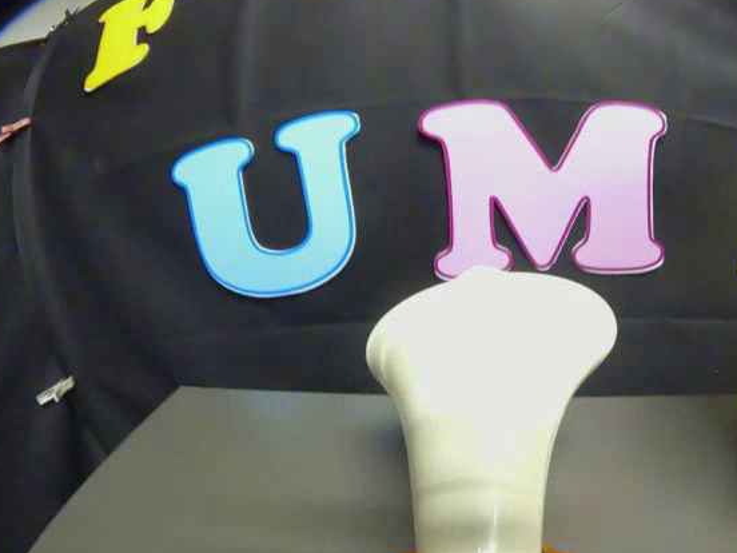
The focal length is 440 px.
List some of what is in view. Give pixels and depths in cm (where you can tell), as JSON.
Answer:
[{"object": "black cloth booth wall", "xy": [152, 275], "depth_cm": 78.4}, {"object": "white garment steamer", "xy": [483, 437]}]

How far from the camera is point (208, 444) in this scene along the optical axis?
320 millimetres

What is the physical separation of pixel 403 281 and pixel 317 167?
0.249 m

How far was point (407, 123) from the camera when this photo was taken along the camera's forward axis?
616 millimetres

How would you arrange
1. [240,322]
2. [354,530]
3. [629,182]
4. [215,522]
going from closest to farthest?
[354,530], [215,522], [629,182], [240,322]

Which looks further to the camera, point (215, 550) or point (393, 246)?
point (393, 246)

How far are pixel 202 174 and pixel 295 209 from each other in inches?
7.68

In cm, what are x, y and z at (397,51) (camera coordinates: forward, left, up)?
(58.6, -1.4, 39.9)

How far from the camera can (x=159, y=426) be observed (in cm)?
36.1

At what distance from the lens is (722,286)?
55.6 cm

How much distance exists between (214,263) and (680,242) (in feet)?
2.534

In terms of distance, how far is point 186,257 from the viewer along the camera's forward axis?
2.483 ft

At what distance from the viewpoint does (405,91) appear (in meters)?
0.602

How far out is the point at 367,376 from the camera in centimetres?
74.9

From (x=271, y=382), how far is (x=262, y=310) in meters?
0.164

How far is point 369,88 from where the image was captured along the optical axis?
0.612m

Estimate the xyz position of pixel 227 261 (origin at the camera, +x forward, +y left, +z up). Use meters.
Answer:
(0.741, 0.247, 0.041)

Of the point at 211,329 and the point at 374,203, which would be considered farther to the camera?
the point at 211,329
